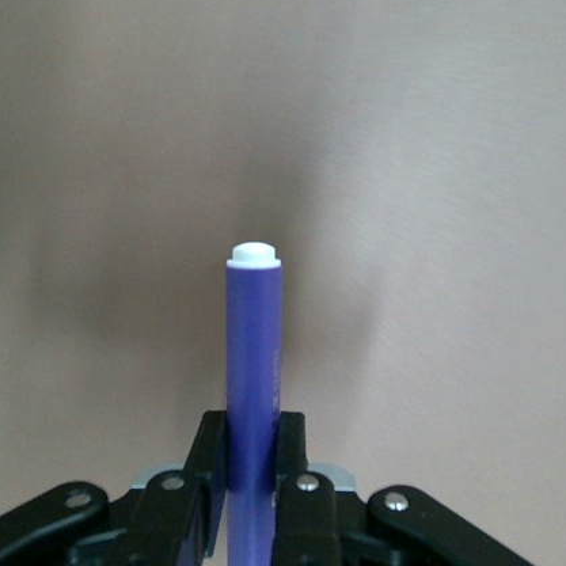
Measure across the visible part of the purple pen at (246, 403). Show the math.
Physical size ≈ 1.5 cm
Opposite edges: (225, 403), (278, 403)
Apparent size = 278 − 225 = 53 px
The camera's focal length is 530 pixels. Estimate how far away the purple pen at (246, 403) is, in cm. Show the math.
Depth = focal length × physical size ÷ apparent size = 530 × 1.5 ÷ 53 = 15.0 cm
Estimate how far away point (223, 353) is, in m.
0.213
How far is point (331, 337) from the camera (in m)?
0.212
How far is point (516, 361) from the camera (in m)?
0.212
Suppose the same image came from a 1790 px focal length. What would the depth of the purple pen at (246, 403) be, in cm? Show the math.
Depth = focal length × physical size ÷ apparent size = 1790 × 1.5 ÷ 53 = 50.7 cm
